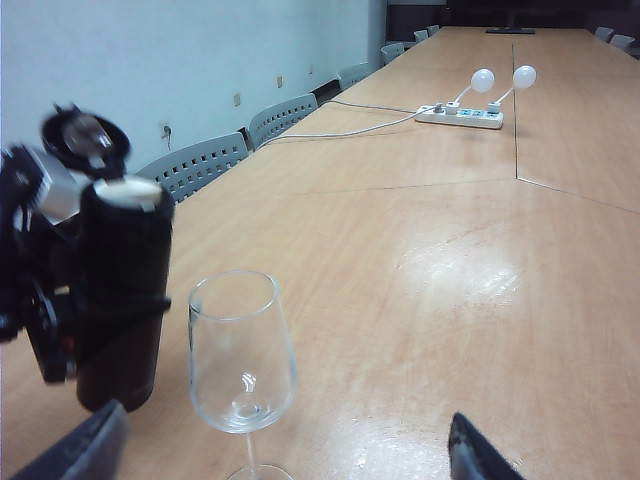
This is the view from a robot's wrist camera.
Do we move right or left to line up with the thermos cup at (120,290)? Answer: left
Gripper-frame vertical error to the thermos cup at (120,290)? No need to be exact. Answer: 12 cm down
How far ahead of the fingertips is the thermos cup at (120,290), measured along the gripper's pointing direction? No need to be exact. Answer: 20 cm
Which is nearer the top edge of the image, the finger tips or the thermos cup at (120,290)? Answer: the thermos cup at (120,290)
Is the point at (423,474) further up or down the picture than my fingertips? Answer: down
